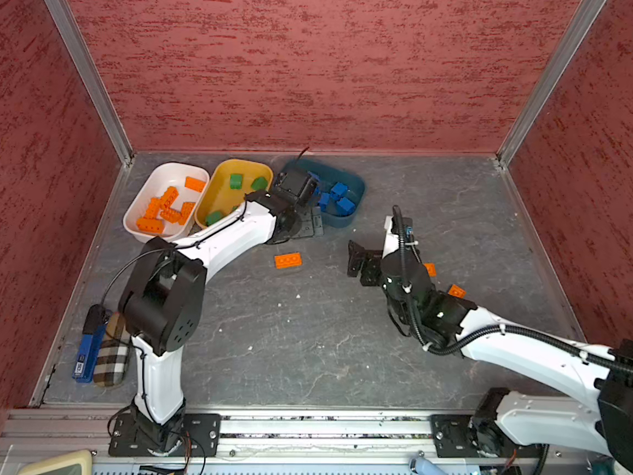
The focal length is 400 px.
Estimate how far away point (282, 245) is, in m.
1.034
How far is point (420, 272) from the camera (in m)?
0.608
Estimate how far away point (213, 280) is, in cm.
97.1
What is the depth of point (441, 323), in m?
0.602
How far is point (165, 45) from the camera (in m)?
0.985
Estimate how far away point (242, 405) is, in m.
0.803
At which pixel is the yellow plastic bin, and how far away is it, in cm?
(227, 183), 116.2 cm
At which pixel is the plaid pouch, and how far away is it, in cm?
(112, 365), 80.3 cm
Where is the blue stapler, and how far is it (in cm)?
(89, 347), 82.7 cm
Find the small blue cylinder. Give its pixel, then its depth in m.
(421, 465), 0.694 m
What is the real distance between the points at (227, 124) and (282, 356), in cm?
66.8
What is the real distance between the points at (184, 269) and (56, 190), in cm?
60.2
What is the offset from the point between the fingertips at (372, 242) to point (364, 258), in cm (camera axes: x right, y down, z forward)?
-3.0, 1.9, -8.7
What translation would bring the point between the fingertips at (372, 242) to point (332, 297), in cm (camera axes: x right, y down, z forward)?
-7.4, 14.3, 10.6
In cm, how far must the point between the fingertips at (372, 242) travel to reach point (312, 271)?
21.3
